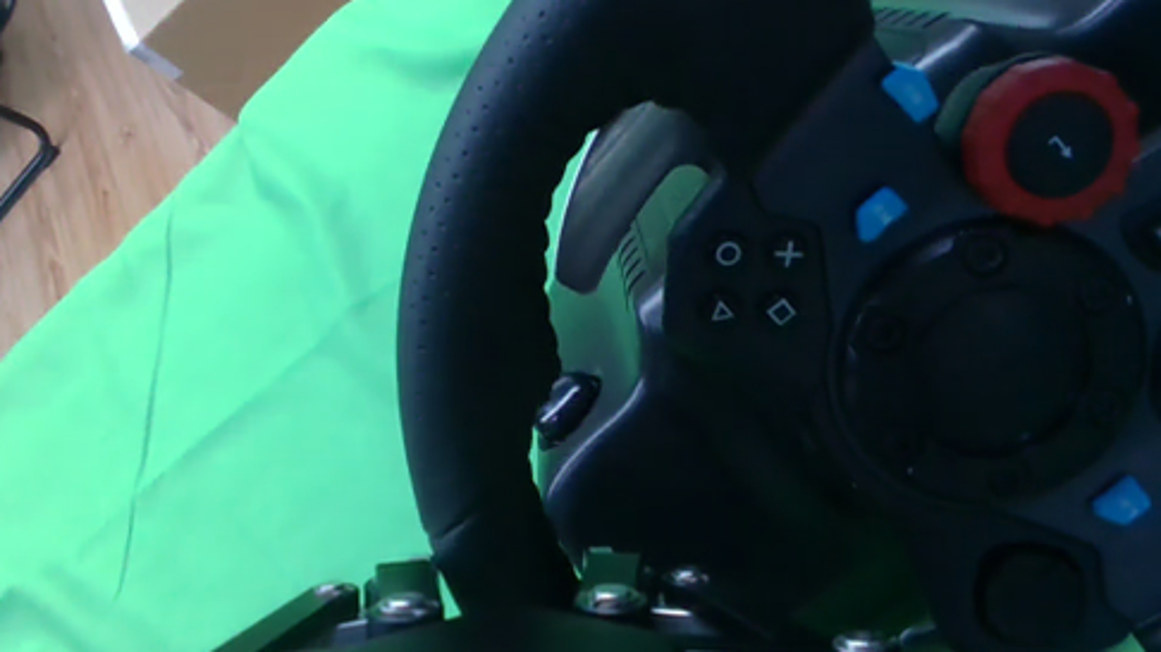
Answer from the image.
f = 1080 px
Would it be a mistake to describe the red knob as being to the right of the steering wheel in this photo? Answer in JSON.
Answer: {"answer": "no"}
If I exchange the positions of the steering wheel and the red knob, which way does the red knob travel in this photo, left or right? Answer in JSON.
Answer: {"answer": "left"}
